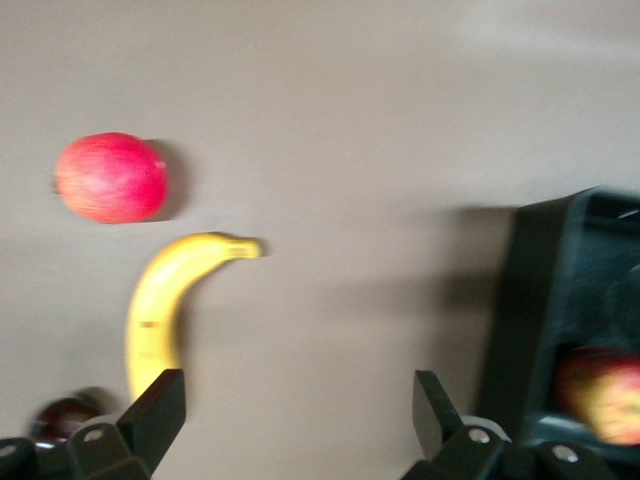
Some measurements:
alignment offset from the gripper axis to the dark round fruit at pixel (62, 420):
left 0.21 metres, then down 0.10 metres
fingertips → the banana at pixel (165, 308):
0.20 metres
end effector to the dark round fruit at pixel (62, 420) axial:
0.15 metres
